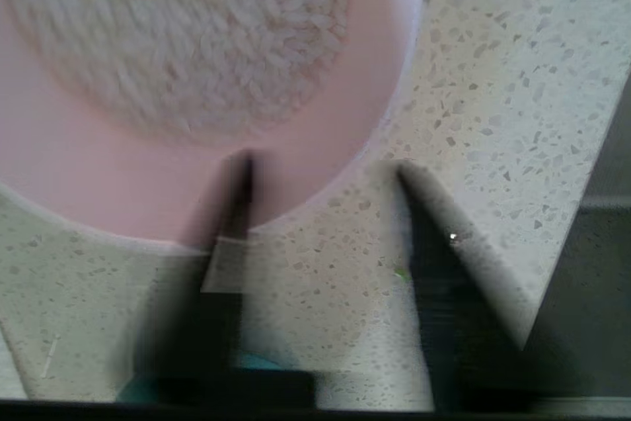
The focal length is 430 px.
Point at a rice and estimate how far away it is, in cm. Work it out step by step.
Pixel: (195, 33)
Endpoints: (31, 43), (343, 43)
Size in pixels = 343 − 31 = 312 px
True size ≈ 10.2 cm
Depth = focal length × true size / size in pixels = 430 × 10.2 / 312 = 14.1 cm
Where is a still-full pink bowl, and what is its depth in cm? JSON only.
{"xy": [115, 182], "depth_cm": 15.1}
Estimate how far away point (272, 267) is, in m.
0.194
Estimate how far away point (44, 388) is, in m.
0.222
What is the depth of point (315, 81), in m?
0.146
